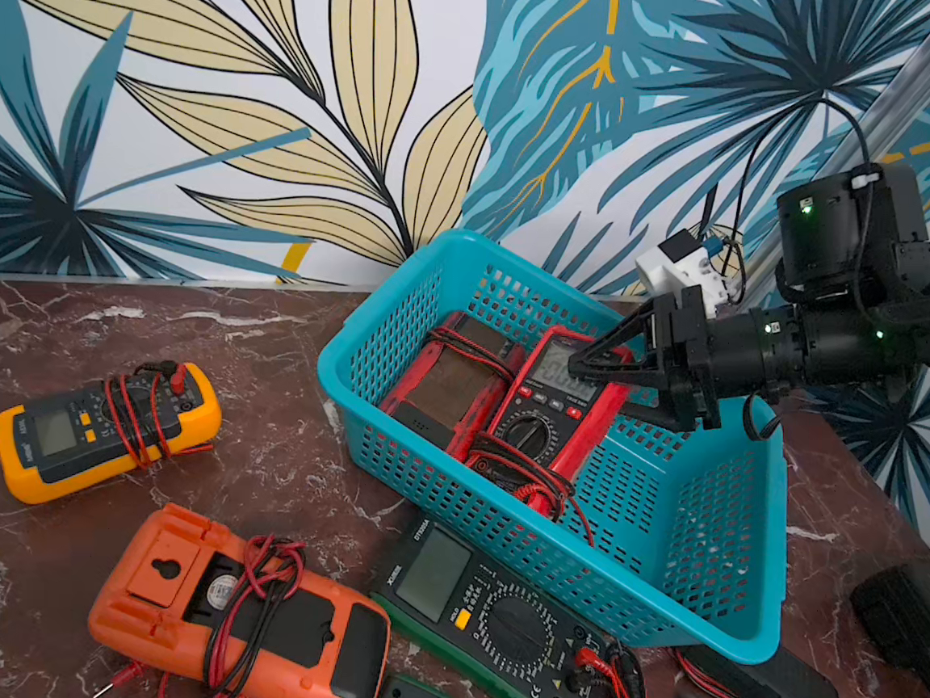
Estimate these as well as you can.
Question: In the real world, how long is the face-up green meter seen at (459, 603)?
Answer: 167 mm.

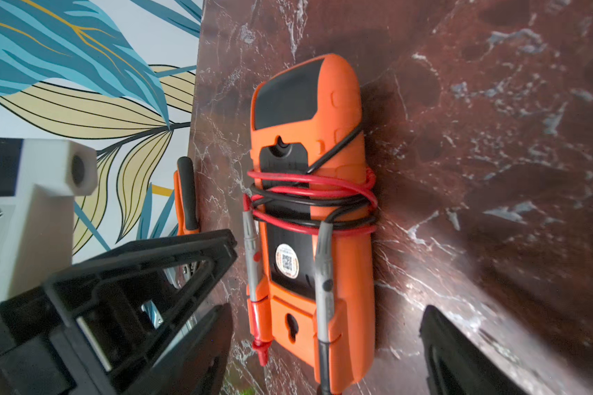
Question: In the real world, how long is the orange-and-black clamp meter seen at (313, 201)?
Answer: 157 mm.

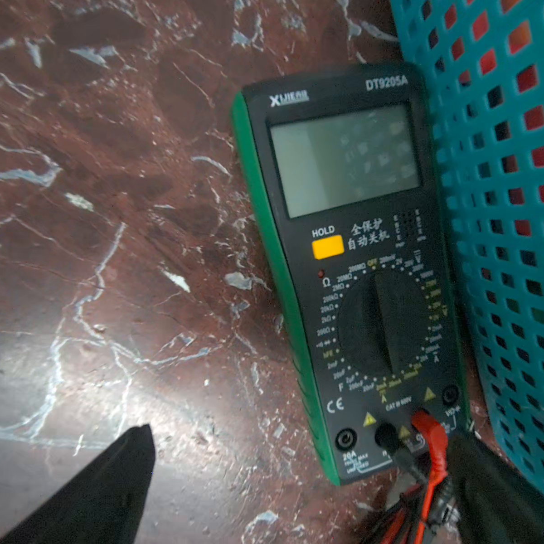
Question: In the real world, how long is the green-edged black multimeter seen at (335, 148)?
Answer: 165 mm.

